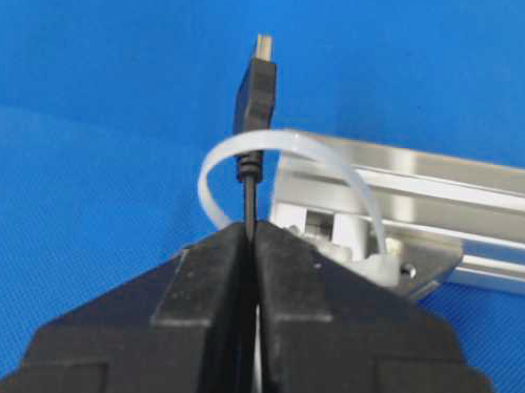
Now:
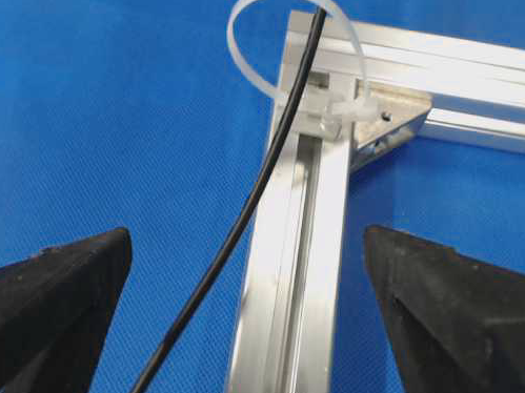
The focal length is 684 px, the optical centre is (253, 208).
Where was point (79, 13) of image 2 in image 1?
[25, 126]
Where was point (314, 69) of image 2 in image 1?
[314, 209]
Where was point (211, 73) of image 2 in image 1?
[186, 201]
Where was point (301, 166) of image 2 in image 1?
hidden
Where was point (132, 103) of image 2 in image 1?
[86, 245]
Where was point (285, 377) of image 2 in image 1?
out of view
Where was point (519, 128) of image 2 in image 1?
out of view
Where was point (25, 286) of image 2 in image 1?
on the gripper
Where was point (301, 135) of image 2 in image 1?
hidden
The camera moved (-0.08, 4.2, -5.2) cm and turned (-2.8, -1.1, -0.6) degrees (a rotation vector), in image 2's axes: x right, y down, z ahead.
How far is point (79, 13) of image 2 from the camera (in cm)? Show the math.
Match in image 1: (25, 126)
Lens distortion: small
With the camera's turn undone = (25, 126) rotated by (2.8, 1.1, 0.6) degrees = (39, 90)
Shift in y = 90 − 13 = 77 px
Pixels from centre = 90 − 208 = -118 px
Depth = (focal length × move down − pixels from centre × move ahead) ÷ shift = (684 × 4.2 − (-118) × (-5.2)) ÷ 77 = (2872.8 − 613.6) ÷ 77 = 2259.2 ÷ 77 = 29.3 cm
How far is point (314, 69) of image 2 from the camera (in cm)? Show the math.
Match in image 1: (314, 209)
Lens distortion: small
With the camera's turn undone = (314, 209) rotated by (2.8, 1.1, 0.6) degrees = (327, 176)
Shift in y = 176 − 69 = 107 px
Pixels from centre = 176 − 208 = -32 px
Depth = (focal length × move down − pixels from centre × move ahead) ÷ shift = (684 × 4.2 − (-32) × (-5.2)) ÷ 107 = (2872.8 − 166.4) ÷ 107 = 2706.4 ÷ 107 = 25.3 cm
